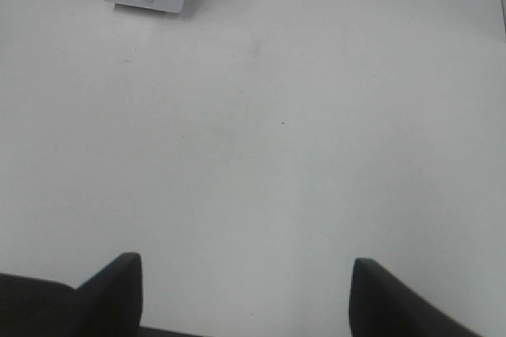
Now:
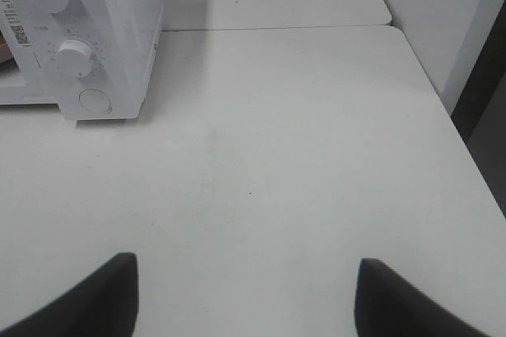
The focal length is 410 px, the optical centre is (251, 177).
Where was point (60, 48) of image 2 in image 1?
out of view
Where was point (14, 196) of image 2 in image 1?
[50, 81]
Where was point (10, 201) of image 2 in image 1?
[46, 86]
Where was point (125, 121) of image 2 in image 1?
[165, 13]
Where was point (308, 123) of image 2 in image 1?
[359, 53]
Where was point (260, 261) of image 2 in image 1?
[281, 198]
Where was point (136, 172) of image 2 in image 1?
[172, 77]
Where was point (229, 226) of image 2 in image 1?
[258, 156]
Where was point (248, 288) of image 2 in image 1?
[265, 221]
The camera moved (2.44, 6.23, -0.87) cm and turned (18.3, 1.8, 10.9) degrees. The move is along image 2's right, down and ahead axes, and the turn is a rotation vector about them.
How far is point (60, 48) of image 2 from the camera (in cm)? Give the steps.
Match in image 1: out of view, so can't triangulate
Depth ≈ 42.4 cm
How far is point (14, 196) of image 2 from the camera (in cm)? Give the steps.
Match in image 1: (50, 81)
Lens distortion: small
With the camera's turn undone = (50, 81) rotated by (-18.3, -1.8, -10.9) degrees = (33, 254)
Shift in y = 254 - 196 = 58 px
Pixels from centre = 254 - 177 = 77 px
Depth = (focal length × move down - pixels from centre × move ahead) / shift = (410 × 6.23 - 77 × (-0.87)) / 58 = (2554.3 - (-66.99)) / 58 = 2621.29 / 58 = 45.2 cm
